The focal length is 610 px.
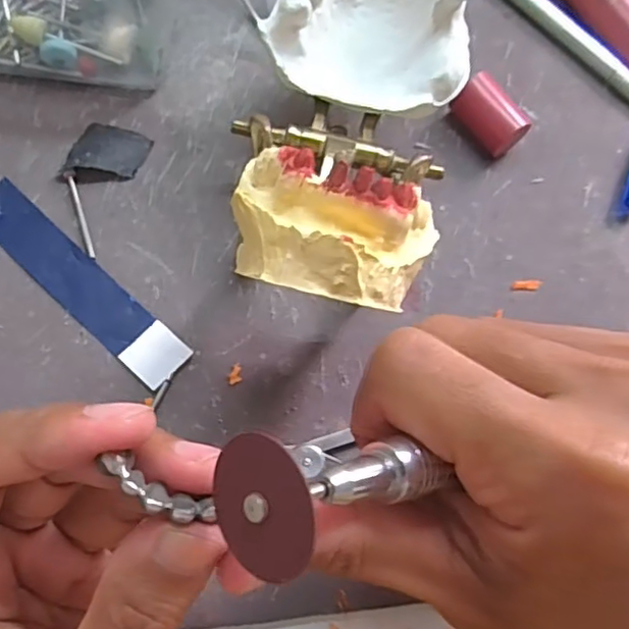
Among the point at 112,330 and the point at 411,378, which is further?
the point at 112,330

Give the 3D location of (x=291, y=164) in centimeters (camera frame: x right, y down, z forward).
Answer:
(-0.8, -3.8, 16.9)

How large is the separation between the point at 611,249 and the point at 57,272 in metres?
0.22

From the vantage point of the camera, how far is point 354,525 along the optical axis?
0.13 m

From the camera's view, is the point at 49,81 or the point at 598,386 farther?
the point at 49,81

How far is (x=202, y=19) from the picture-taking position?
282mm

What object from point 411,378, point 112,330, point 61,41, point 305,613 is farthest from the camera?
point 61,41

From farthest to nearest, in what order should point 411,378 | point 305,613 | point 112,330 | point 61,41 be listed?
point 61,41, point 112,330, point 305,613, point 411,378

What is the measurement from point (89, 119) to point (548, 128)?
195 mm

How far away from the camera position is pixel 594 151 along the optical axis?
11.58 inches

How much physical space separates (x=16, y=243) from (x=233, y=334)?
91 millimetres

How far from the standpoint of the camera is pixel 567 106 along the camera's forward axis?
0.988 feet

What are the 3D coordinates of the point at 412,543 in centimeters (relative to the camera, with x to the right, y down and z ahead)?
(2.1, 5.2, 13.6)

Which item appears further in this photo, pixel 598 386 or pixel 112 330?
pixel 112 330

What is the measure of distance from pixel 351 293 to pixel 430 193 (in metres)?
0.12

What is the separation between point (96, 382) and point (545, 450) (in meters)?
0.15

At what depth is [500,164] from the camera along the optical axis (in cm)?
28.3

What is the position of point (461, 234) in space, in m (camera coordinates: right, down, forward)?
(0.056, -0.030, 0.266)

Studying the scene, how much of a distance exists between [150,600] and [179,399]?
106mm

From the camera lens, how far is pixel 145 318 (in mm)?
221

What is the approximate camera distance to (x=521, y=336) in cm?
14.6

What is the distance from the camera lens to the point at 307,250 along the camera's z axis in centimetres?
16.2

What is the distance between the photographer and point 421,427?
0.421 ft
